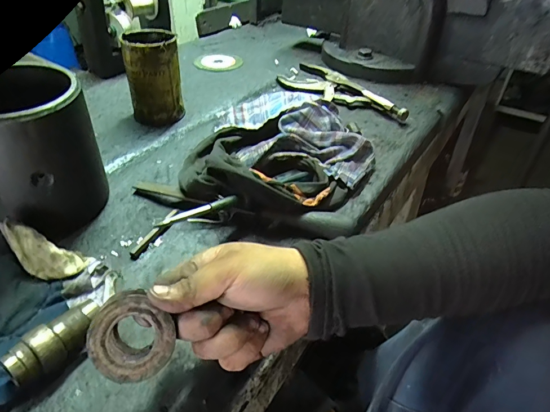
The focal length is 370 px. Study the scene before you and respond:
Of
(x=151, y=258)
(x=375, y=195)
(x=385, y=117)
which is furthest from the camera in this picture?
(x=385, y=117)

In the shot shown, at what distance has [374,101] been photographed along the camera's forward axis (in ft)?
1.97

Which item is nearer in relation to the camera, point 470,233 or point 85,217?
point 470,233

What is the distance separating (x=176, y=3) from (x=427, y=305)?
950 mm

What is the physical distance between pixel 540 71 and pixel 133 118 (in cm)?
65.4

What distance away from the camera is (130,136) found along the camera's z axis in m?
0.52

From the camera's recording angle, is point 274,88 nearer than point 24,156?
No

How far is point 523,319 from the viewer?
0.27 m

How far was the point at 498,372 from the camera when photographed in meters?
0.27

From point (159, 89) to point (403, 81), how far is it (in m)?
0.42

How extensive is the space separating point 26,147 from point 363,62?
565 mm

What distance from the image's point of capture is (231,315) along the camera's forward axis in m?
0.24

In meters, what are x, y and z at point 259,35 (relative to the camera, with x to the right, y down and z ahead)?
(-0.039, -0.434, 0.945)

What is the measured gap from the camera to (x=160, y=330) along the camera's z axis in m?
0.23

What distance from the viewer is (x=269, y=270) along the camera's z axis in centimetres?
23.6

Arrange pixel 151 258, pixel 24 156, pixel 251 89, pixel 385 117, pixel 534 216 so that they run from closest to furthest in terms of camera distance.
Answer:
pixel 534 216 → pixel 24 156 → pixel 151 258 → pixel 385 117 → pixel 251 89

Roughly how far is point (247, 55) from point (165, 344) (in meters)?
0.70

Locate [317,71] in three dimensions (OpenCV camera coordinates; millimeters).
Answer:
(82, -259, 714)

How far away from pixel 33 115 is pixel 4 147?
3.7cm

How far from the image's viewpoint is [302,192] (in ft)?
1.35

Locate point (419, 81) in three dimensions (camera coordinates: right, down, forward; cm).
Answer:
(25.8, -22.2, 66.6)

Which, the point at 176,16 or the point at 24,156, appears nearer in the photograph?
the point at 24,156

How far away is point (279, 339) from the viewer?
25.4 centimetres
